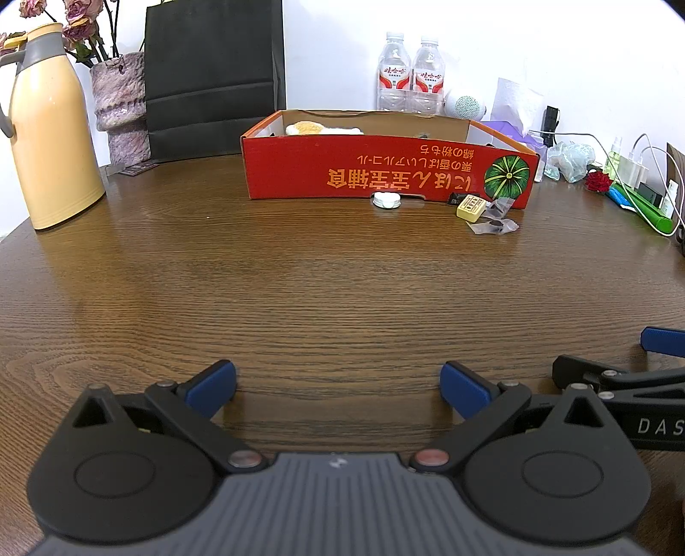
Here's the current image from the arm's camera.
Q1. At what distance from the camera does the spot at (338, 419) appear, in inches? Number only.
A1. 5

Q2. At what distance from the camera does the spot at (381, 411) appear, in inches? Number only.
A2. 6

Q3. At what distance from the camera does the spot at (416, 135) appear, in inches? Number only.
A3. 19

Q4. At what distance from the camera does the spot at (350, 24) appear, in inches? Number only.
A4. 18

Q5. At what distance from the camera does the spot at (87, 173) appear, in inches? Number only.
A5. 13

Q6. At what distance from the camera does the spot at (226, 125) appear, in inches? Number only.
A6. 18

